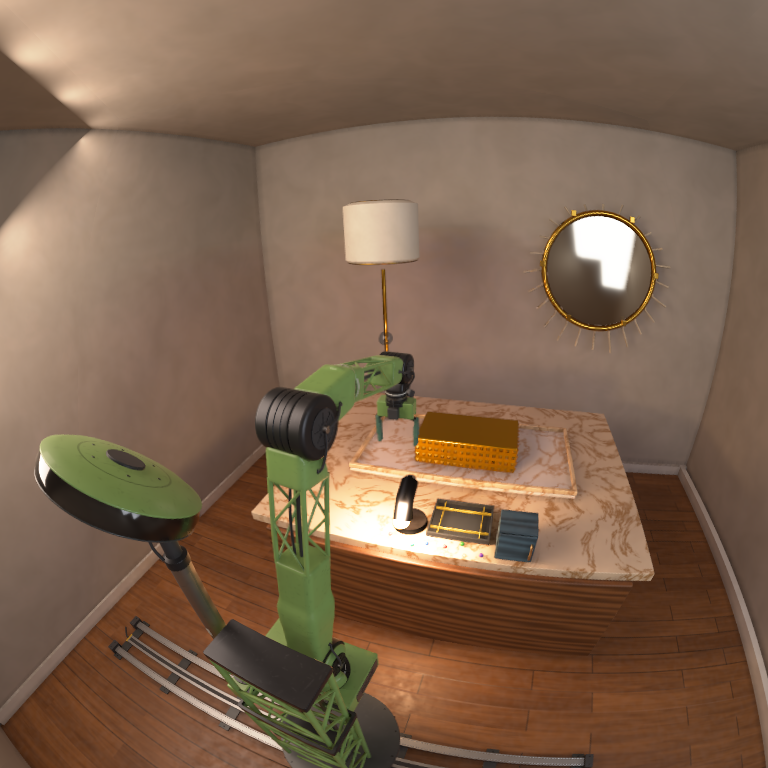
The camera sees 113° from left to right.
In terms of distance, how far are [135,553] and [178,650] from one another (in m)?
0.814

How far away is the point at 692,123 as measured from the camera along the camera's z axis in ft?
5.046

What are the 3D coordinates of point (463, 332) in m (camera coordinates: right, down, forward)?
(0.635, -0.411, 3.055)

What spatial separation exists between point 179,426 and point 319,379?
7.431 ft

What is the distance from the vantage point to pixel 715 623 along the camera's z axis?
1.448 meters

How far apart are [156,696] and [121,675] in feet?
0.924

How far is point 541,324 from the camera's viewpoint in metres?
2.826

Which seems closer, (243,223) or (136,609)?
(136,609)

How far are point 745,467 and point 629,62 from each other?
8.464ft

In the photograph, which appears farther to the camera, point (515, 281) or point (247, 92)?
point (515, 281)

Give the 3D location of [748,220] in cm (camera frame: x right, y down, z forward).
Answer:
(264.9, -118.8, 176.7)

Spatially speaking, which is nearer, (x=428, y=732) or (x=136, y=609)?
(x=428, y=732)

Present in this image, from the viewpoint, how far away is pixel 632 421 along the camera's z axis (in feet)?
9.369

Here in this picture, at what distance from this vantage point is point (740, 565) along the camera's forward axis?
1.625m

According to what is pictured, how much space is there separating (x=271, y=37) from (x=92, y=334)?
5.886ft

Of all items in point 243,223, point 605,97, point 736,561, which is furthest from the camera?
point 243,223

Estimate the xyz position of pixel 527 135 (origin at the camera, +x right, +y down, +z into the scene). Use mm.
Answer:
(1037, -1796, 2291)

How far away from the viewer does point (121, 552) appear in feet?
6.575

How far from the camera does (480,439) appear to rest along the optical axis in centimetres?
200.6

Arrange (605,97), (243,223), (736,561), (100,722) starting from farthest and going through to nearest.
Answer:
(243,223) → (736,561) → (605,97) → (100,722)

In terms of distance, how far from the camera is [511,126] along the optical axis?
7.541ft

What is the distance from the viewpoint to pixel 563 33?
0.964 meters

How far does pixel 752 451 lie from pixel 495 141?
2860 millimetres
